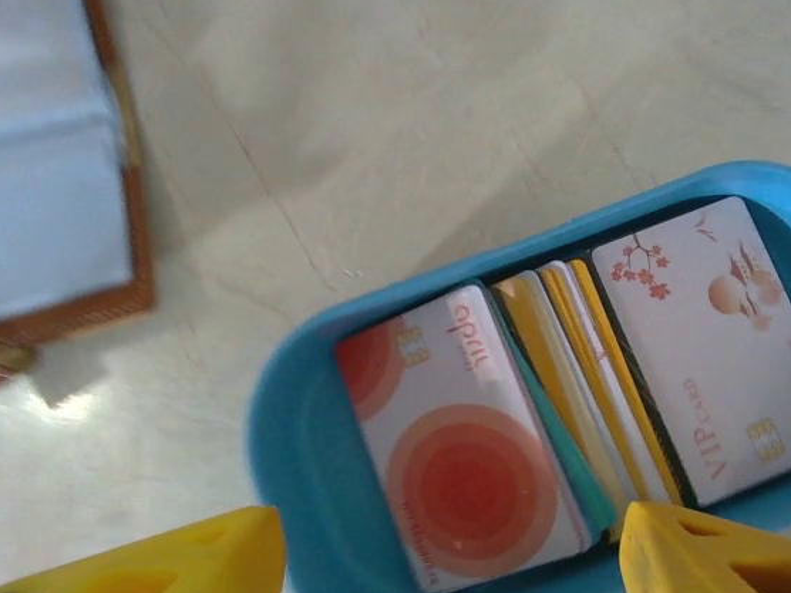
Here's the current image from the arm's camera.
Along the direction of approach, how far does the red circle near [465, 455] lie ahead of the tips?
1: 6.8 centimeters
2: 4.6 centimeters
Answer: 1
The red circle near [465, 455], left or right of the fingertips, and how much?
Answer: 0.5 centimeters right
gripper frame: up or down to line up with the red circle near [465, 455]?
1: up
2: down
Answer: 2
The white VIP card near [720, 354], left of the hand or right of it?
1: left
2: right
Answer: 2
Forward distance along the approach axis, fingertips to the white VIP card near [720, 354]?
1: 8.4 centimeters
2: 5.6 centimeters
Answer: 1
